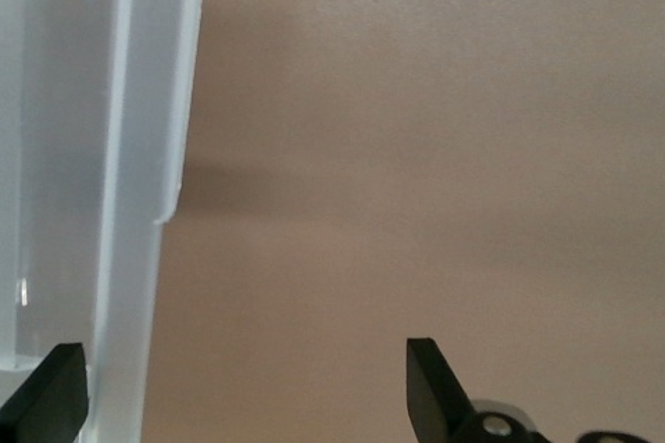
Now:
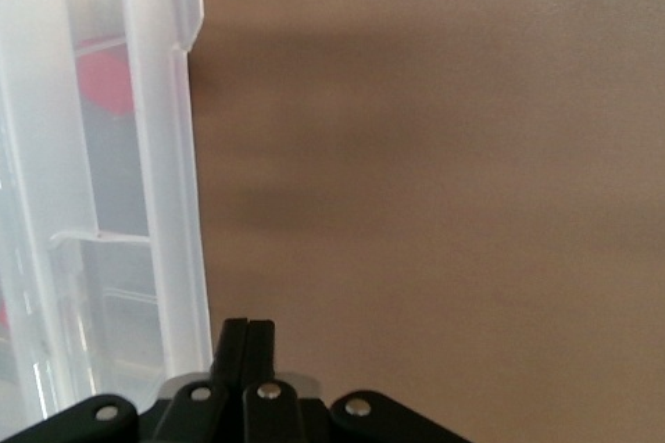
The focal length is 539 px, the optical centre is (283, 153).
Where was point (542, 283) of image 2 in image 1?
[277, 317]
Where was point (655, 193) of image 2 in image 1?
[365, 245]
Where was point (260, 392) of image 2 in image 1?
on the gripper
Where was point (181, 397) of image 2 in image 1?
on the gripper
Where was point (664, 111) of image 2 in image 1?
[374, 181]
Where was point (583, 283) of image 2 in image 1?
[309, 316]
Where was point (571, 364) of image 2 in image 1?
[296, 383]
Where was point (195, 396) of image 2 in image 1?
on the gripper
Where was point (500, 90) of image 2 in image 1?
[253, 152]
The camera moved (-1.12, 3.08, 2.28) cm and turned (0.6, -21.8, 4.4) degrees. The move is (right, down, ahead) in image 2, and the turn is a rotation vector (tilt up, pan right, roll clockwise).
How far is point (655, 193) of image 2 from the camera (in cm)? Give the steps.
Match in image 1: (365, 245)
Lens distortion: small
Without the rotation = (365, 245) rotated by (-0.6, 21.8, -4.4) degrees = (609, 249)
Shift in y = 249 - 193 = 56 px
Pixels from centre = 249 - 153 = 96 px
Depth = (focal length * move down - pixels from centre * move ahead) / shift = (539 * 3.08 - 96 * 2.28) / 56 = (1660.12 - 218.88) / 56 = 1441.24 / 56 = 25.7 cm
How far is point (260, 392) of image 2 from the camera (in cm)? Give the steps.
Match in image 1: it moves with the camera, so can't triangulate
Estimated depth ≈ 11.6 cm
